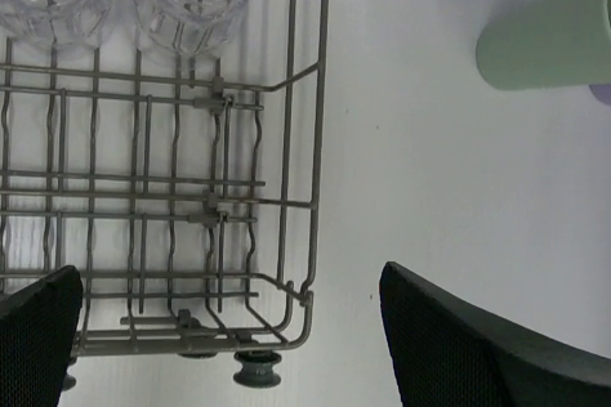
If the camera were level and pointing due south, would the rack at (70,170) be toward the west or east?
east
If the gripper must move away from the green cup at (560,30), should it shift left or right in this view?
left
